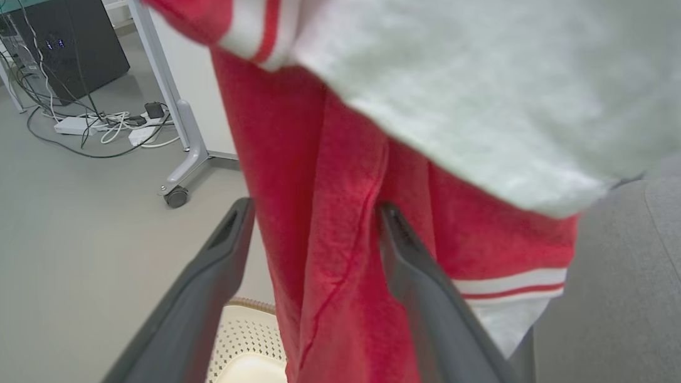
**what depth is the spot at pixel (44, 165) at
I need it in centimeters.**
102.1 centimeters.

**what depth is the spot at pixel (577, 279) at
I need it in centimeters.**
36.2 centimeters.

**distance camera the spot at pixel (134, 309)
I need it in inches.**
23.5 inches.

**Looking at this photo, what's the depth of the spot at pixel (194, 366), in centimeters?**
5.9 centimeters.

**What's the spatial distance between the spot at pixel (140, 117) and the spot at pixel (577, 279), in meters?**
1.457 meters.

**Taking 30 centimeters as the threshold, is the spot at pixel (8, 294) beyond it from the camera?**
Yes.

